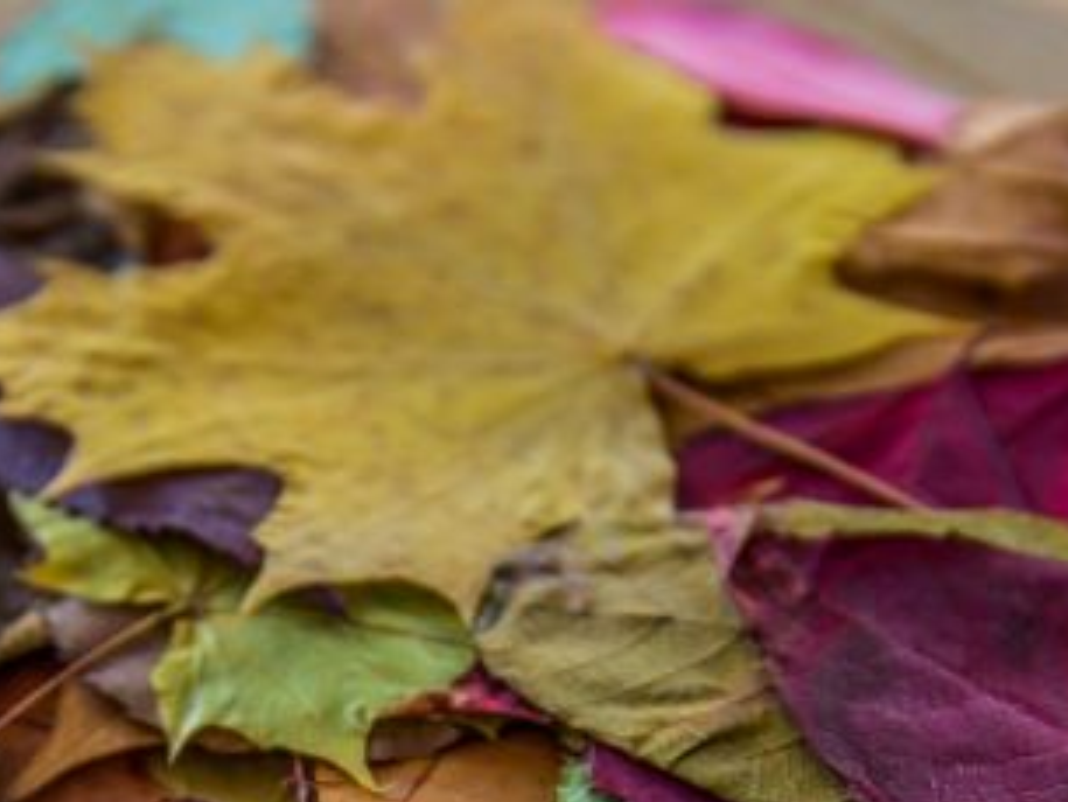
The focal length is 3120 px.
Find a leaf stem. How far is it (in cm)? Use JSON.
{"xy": [779, 439], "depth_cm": 33.5}
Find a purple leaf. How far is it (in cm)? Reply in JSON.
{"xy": [940, 443], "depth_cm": 33.4}
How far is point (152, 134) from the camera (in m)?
0.368
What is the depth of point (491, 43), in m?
0.377
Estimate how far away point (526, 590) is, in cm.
31.3
